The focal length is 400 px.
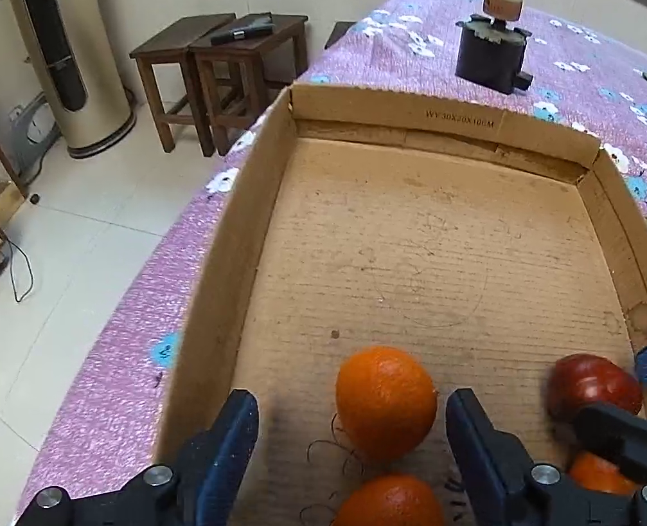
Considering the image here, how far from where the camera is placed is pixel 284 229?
0.632 feet

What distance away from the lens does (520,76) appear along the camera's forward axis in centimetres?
29.1

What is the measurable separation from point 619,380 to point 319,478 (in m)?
0.12

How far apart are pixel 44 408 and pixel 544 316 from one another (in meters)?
1.23

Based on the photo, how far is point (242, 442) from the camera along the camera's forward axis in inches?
3.92

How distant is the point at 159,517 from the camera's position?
62 mm

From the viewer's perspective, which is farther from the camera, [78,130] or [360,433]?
[78,130]

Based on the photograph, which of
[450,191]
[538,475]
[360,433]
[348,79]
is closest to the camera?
[538,475]

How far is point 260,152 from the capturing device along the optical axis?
18.3 centimetres

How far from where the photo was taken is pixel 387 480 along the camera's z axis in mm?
103

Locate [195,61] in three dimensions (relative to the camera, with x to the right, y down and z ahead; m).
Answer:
(-0.431, -0.672, 1.152)

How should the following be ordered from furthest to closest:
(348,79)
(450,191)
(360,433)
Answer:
(348,79), (450,191), (360,433)

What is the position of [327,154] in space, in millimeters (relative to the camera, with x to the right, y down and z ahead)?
(2, -64, 229)

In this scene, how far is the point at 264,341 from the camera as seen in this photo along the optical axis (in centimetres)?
15.7

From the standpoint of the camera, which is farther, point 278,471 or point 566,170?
point 566,170

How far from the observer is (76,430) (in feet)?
0.45

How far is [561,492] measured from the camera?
6.1 centimetres

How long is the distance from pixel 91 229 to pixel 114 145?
21.22 inches

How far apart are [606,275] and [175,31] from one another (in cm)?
152.6

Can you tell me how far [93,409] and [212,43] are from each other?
49.40 inches

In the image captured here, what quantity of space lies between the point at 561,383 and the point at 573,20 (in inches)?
52.59

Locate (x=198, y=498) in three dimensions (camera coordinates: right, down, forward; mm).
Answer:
(-27, 48, 69)
